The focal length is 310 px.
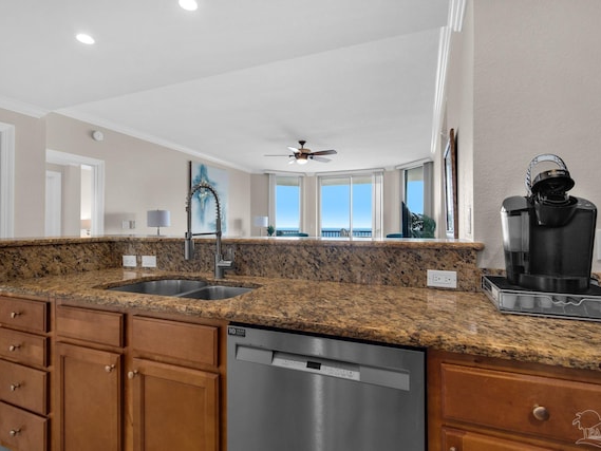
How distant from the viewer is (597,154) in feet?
3.80

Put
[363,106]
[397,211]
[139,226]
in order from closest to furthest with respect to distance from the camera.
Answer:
[363,106]
[139,226]
[397,211]

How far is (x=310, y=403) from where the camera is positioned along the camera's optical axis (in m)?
0.93

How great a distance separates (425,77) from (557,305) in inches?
103

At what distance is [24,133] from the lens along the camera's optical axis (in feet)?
10.3

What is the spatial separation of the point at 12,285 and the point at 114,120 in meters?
3.39

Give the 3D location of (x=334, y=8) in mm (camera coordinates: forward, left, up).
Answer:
(1806, -196, 1247)

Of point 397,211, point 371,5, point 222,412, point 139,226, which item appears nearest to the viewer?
point 222,412

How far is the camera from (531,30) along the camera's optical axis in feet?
4.03

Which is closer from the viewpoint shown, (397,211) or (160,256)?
(160,256)

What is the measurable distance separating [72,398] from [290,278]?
1.08 metres

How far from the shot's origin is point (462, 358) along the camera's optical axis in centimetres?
80

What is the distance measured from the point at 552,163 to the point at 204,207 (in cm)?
558

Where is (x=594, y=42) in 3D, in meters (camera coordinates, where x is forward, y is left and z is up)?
(1.16, -1.09, 0.68)

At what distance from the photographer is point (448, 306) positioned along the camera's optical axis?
3.58ft

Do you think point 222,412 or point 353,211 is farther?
point 353,211

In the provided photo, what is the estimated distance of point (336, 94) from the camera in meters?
3.38

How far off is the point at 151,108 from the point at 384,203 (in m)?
5.43

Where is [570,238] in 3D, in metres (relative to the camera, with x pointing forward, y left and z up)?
(1.00, -0.87, -0.04)

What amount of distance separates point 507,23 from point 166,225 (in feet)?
13.3

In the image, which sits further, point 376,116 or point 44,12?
point 376,116

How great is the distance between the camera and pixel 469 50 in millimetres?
1444

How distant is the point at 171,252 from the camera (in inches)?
76.2
